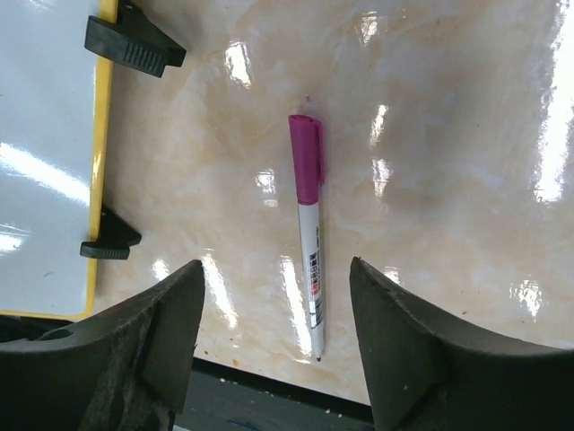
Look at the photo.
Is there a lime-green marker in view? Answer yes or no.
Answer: No.
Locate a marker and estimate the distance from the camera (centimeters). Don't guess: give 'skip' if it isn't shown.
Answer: (310, 242), 19 centimeters
